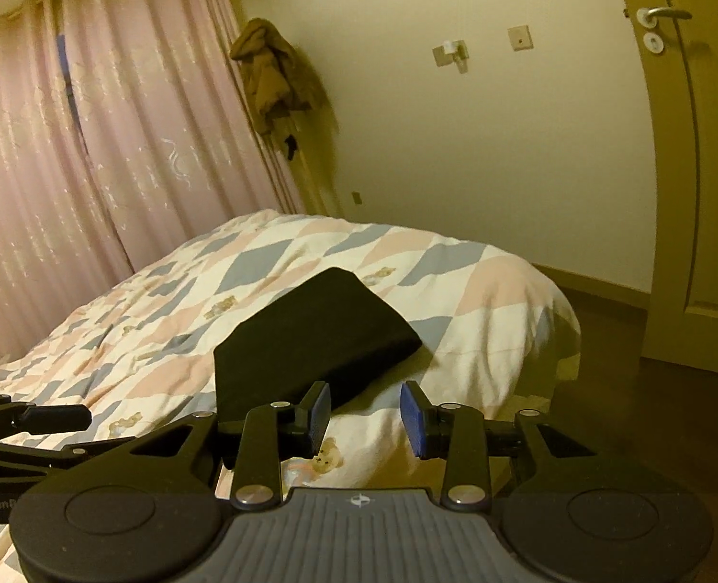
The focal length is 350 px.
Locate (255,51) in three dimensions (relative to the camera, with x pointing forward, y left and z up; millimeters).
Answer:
(1770, 623, 1471)

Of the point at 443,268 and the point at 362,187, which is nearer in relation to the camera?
the point at 443,268

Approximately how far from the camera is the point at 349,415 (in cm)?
34.6

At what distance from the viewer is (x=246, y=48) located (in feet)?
5.728

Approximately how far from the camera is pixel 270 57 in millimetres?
1797

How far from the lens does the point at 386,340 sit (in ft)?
1.217

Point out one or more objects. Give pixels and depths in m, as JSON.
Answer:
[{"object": "dark wood floor", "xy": [652, 415], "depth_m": 0.733}]

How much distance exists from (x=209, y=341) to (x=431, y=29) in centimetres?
153.8

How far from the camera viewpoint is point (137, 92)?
1.651 meters

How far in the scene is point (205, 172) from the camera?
2.018m

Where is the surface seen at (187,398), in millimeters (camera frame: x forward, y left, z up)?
(481, 259, -159)

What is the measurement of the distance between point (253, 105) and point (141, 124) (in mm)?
714

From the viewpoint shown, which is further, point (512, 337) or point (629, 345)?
point (629, 345)

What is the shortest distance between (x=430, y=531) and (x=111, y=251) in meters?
2.294

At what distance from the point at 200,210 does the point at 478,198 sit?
1.608 meters

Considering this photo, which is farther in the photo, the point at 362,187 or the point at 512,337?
the point at 362,187

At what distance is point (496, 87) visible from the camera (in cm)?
122.6

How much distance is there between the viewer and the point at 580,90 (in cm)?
95.3
